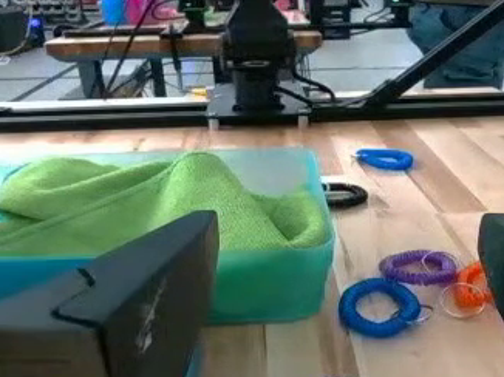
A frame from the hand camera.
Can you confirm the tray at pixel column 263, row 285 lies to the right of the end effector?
No.
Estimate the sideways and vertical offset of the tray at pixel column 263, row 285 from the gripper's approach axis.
The gripper should go 3.1 centimeters to the left and 10.9 centimeters down.
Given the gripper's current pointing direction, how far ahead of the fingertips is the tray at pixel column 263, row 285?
The tray at pixel column 263, row 285 is 15.2 centimeters ahead.
